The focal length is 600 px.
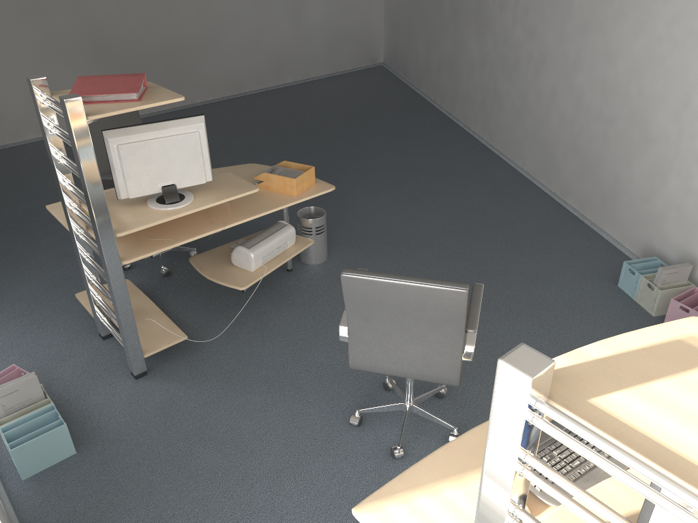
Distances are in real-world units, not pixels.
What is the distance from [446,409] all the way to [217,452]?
117 cm

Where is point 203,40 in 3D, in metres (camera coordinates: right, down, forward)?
(-1.84, -2.80, 7.66)

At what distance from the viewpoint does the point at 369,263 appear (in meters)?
4.41

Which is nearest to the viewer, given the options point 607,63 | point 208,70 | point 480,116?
point 607,63

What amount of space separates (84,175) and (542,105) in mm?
4030

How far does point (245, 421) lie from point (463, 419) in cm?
111

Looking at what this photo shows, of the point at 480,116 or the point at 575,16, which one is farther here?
the point at 480,116

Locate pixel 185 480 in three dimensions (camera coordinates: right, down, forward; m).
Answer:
(-0.75, 1.00, 2.77)

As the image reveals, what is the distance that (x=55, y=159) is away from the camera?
308 cm

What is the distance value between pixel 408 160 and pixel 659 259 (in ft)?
9.10

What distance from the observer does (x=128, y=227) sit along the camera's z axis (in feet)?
9.85

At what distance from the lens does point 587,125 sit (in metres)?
4.76

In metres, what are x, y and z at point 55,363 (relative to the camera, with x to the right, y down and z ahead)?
(-1.69, 0.59, 3.49)

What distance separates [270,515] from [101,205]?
161 cm

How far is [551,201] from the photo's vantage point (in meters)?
5.27

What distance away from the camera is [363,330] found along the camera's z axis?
8.31 feet

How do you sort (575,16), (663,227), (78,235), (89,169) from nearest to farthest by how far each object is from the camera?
(89,169) < (78,235) < (663,227) < (575,16)

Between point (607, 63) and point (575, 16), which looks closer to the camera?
point (607, 63)

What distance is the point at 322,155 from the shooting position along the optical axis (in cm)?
629

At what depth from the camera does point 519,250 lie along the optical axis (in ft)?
14.9

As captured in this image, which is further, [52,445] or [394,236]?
[394,236]

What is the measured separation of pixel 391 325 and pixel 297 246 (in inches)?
67.4

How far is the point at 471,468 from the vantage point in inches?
74.7
